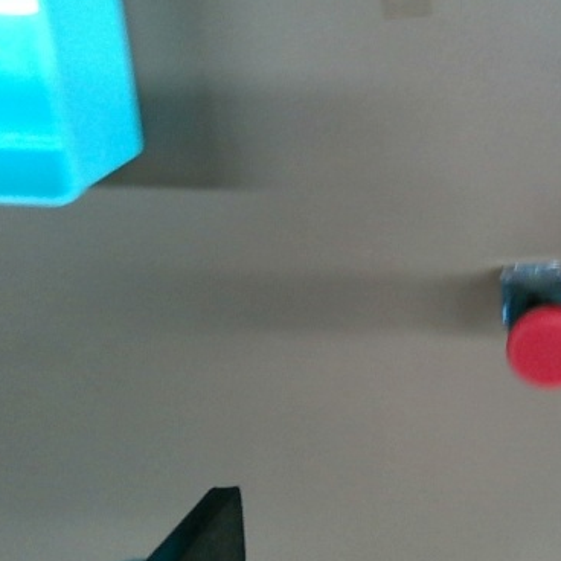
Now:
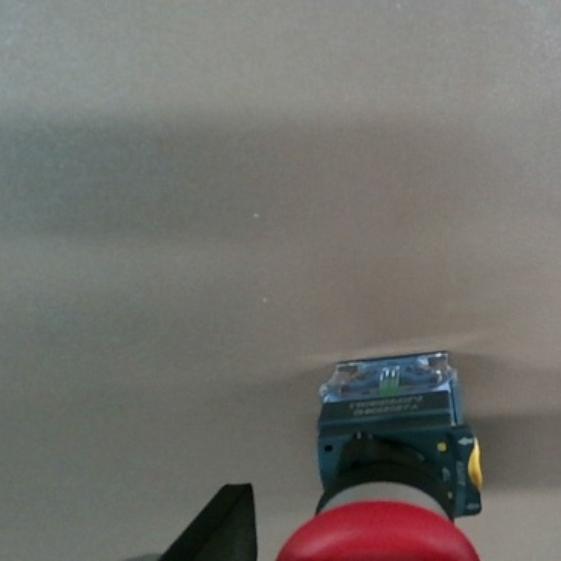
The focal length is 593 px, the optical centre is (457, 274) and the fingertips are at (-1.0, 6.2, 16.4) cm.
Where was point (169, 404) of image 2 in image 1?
[412, 281]
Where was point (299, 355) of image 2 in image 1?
[484, 259]
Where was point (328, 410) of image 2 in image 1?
[508, 285]
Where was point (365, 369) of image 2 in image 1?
[521, 269]
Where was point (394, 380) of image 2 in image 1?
[539, 274]
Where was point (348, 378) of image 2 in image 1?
[512, 273]
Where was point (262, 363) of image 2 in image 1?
[465, 262]
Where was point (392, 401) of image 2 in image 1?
[541, 282]
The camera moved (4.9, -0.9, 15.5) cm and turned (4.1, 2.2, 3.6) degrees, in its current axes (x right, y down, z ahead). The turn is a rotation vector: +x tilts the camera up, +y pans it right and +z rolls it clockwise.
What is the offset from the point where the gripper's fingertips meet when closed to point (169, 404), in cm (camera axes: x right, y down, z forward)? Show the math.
In image 1: (412, 281)
Lens distortion: small
Corrected for the turn = (412, 281) rotated by (-4.1, -2.2, -3.6) degrees = (391, 327)
Shift in x = 391 − 169 = 222 px
Pixels from centre = 391 − 457 = -66 px
Depth = (focal length × move right − pixels from centre × move ahead) / shift = (593 × 4.9 − (-66) × 15.5) / 222 = (2905.7 − (-1023)) / 222 = 3928.7 / 222 = 17.7 cm
Right of the camera = (x − centre x) × depth / focal length = (169 − 457) × 17.7 / 593 = -8.6 cm
Down from the camera = (y − centre y) × depth / focal length = (404 − 274) × 17.7 / 593 = 3.9 cm
From the fingertips = (right, down, depth) − fingertips = (-8.6, 3.9, 17.7) − (-1.0, 6.2, 16.4) = (-7.6, -2.3, 1.3) cm
Is that point where the fingertips would close? no
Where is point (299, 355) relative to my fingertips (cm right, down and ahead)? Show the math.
In image 1: (484, 259)
Lens distortion: small
Corrected for the turn = (484, 259) rotated by (-4.1, -2.2, -3.6) degrees = (462, 300)
Shift in x = 462 − 299 = 163 px
Pixels from centre = 462 − 457 = 5 px
Depth = (focal length × move right − pixels from centre × move ahead) / shift = (593 × 4.9 − 5 × 15.5) / 163 = (2905.7 − 77.5) / 163 = 2828.2 / 163 = 17.4 cm
Right of the camera = (x − centre x) × depth / focal length = (299 − 457) × 17.4 / 593 = -4.6 cm
Down from the camera = (y − centre y) × depth / focal length = (355 − 274) × 17.4 / 593 = 2.4 cm
From the fingertips = (right, down, depth) − fingertips = (-4.6, 2.4, 17.4) − (-1.0, 6.2, 16.4) = (-3.6, -3.8, 1.0) cm
Is that point where the fingertips would close? no
